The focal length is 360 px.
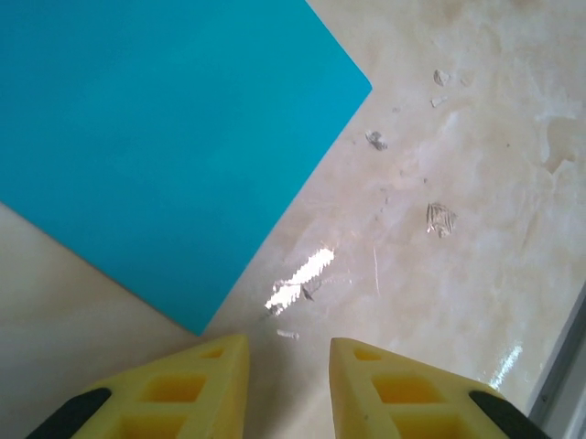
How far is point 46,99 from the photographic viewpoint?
7.6 centimetres

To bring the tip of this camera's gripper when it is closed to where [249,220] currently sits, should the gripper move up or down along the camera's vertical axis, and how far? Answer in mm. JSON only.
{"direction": "up", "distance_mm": 35}

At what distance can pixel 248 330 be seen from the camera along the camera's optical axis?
9.8 centimetres

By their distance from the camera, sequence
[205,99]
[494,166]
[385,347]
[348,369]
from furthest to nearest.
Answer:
[494,166]
[385,347]
[205,99]
[348,369]

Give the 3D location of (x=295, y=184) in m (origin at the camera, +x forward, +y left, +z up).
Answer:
(0.106, -0.002, 0.011)

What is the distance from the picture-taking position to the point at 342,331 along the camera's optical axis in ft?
0.372

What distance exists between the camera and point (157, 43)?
8.8 cm

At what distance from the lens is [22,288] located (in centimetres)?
7.3

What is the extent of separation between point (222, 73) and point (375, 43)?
6.1 cm

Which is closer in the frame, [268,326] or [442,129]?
[268,326]

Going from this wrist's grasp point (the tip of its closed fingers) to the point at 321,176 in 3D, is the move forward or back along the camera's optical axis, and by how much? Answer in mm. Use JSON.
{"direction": "forward", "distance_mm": 18}

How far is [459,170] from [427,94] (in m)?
0.034

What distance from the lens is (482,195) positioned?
0.154m

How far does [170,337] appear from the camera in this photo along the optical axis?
0.286 feet

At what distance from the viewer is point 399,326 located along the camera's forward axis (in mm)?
126

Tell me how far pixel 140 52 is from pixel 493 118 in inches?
5.86

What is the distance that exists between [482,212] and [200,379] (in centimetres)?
13.6

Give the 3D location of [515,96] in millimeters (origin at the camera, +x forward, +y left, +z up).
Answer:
(171, -109, 60)

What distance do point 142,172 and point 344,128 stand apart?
64mm

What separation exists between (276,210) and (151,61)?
0.050m

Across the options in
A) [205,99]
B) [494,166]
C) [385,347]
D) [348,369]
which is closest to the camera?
[348,369]

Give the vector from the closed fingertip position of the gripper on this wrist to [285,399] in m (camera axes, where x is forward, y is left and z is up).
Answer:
(0.009, 0.001, -0.016)

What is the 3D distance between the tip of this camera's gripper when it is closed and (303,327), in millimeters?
14

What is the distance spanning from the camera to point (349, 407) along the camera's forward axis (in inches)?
2.75

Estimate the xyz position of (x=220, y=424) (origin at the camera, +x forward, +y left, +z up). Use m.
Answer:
(0.061, 0.011, -0.034)

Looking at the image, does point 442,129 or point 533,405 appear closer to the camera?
point 442,129

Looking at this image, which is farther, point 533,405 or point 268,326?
point 533,405
